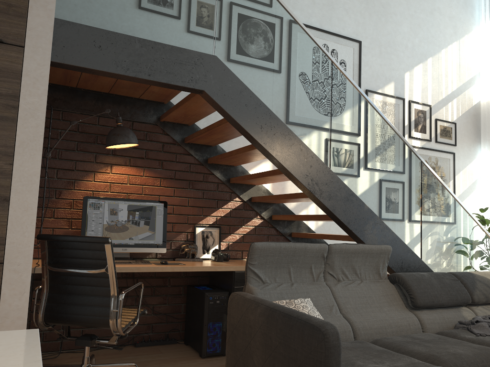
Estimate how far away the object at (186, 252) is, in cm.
390.2
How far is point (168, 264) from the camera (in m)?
3.53
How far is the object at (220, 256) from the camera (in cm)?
400.8
